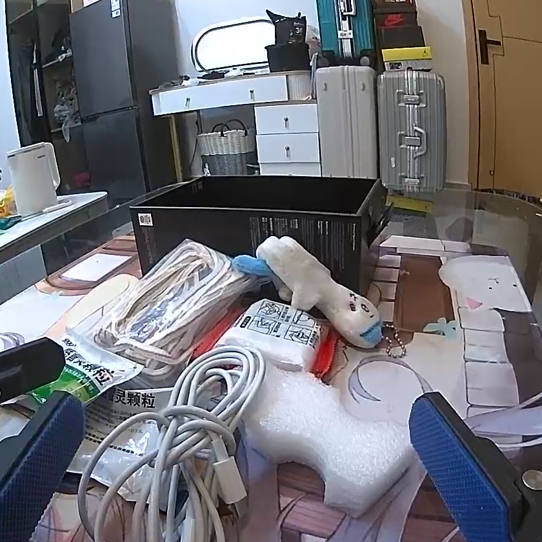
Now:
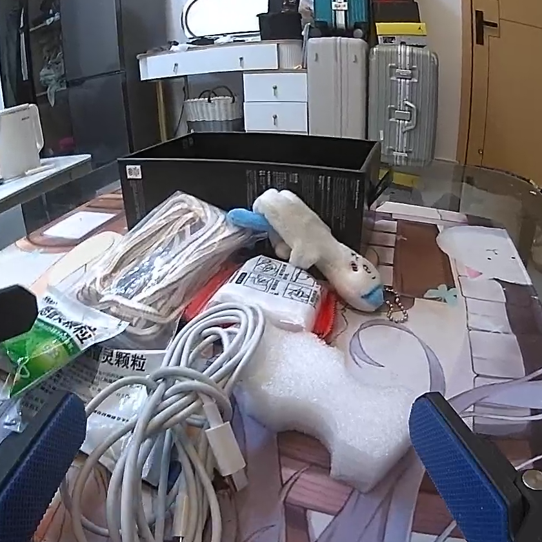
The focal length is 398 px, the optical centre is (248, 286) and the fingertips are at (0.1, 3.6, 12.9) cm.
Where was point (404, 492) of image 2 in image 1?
[394, 517]
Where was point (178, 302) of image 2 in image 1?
[187, 345]
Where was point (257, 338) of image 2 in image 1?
[259, 380]
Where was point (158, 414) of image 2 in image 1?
[172, 450]
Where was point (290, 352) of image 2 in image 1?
[288, 391]
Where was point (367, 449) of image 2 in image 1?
[355, 478]
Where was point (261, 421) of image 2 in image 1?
[262, 453]
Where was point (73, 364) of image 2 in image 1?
[91, 404]
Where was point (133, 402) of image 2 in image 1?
[145, 437]
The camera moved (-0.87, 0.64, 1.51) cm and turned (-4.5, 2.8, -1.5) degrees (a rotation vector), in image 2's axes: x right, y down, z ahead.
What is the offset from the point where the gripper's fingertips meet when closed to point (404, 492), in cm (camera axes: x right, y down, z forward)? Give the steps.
In image 1: (394, 517)
Lens distortion: significant, but it mostly cancels in the depth
Without the rotation = (394, 517) rotated by (4.5, -2.8, 1.5) degrees = (362, 477)
Parallax in x = 362 - 404 = -42 px
Pixels from centre = 362 - 248 = 114 px
Depth = (focal length · move right - pixels from centre · move ahead) / parallax = (398 · (-0.87) - 114 · 1.51) / (-42) = (-346.26 - 172.14) / (-42) = -518.4 / (-42) = 12.3 cm
Right of the camera ≈ 5.7 cm
Down from the camera ≈ 7.5 cm
From the fingertips = (right, down, depth) - fingertips = (5.7, 7.5, 12.3) - (0.1, 3.6, 12.9) = (5.6, 3.9, -0.6) cm
Between the fingers? no
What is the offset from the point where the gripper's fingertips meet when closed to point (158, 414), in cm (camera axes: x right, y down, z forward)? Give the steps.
In image 1: (172, 450)
Lens distortion: too large to triangulate
Depth ≈ 12.1 cm
Right of the camera ≈ -2.9 cm
Down from the camera ≈ 4.1 cm
From the fingertips = (right, down, depth) - fingertips = (-2.9, 4.1, 12.1) - (0.1, 3.6, 12.9) = (-3.0, 0.5, -0.8) cm
Between the fingers? maybe
